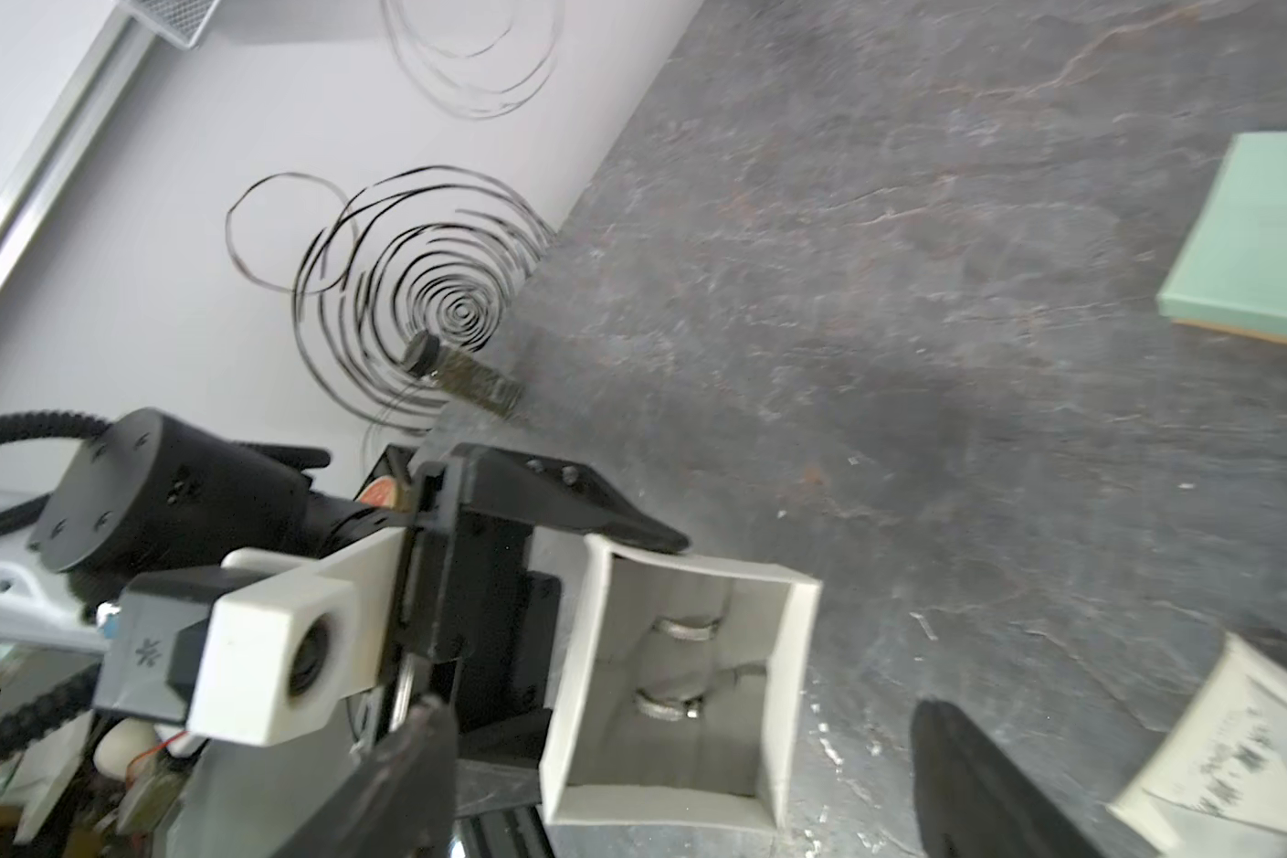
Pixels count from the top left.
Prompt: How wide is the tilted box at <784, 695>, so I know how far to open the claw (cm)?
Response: approx. 7.4 cm

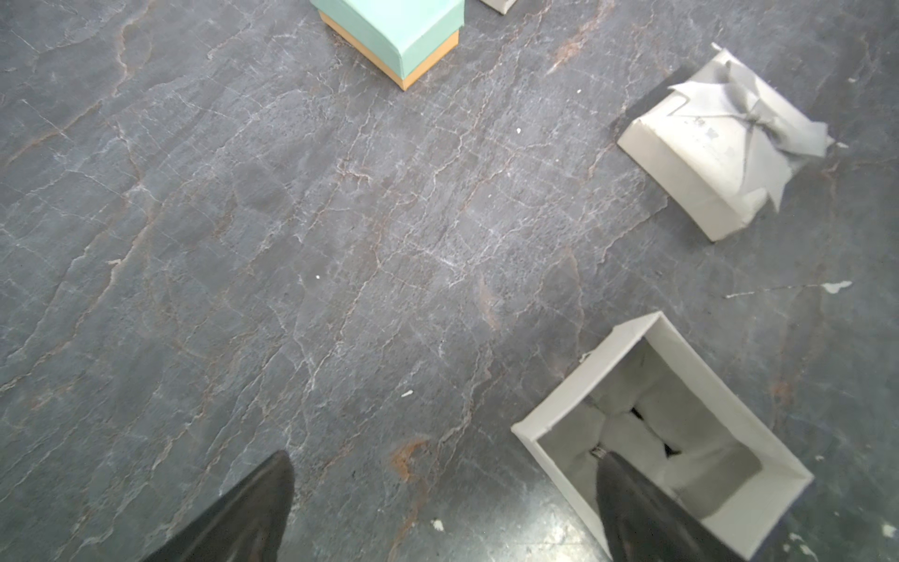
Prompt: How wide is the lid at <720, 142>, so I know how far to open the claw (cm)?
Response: approx. 7.4 cm

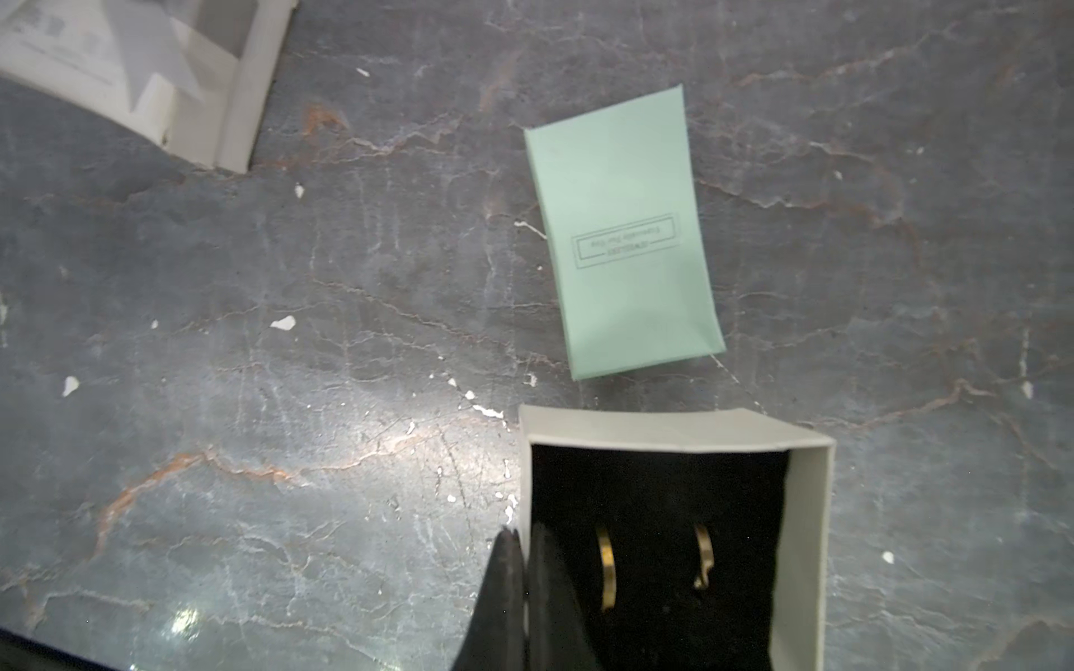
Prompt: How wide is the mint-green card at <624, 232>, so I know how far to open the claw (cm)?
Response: approx. 4.8 cm

